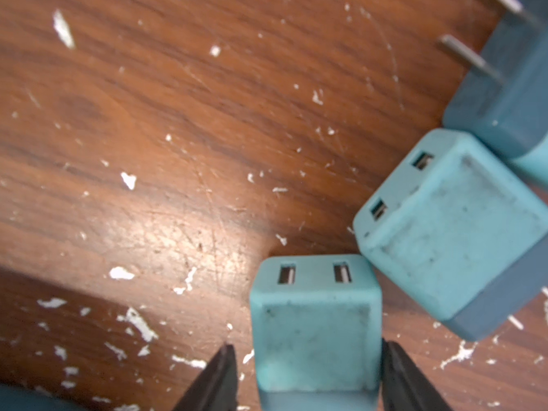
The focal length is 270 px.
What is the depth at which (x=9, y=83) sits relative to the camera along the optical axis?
0.096 meters

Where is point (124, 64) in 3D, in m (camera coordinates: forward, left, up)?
(0.091, 0.047, 0.041)

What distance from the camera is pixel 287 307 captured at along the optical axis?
0.262ft

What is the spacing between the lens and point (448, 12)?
0.077 meters

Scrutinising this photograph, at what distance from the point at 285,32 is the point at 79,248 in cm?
10.5

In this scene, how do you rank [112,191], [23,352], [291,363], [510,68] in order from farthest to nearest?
1. [23,352]
2. [112,191]
3. [291,363]
4. [510,68]

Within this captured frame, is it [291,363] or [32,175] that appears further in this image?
[32,175]

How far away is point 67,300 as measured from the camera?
0.396 ft

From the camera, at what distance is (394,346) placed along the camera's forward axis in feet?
0.264

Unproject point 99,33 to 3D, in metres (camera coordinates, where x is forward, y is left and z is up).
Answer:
(0.089, 0.053, 0.049)

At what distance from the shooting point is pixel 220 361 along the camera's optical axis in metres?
0.089

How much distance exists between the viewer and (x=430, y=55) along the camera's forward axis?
0.081 meters

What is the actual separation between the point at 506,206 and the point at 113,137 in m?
0.119

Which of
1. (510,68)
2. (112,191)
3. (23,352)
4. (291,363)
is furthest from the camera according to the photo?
(23,352)

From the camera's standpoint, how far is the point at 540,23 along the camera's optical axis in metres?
0.058

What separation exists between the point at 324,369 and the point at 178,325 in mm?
66

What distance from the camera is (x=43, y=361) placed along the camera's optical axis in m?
0.132

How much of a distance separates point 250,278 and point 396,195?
6.2cm

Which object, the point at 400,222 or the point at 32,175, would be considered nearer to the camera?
the point at 400,222

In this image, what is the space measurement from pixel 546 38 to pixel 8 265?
0.185m

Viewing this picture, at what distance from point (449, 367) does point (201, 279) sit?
0.112 metres

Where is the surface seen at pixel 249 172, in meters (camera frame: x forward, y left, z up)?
(0.097, 0.008, 0.011)
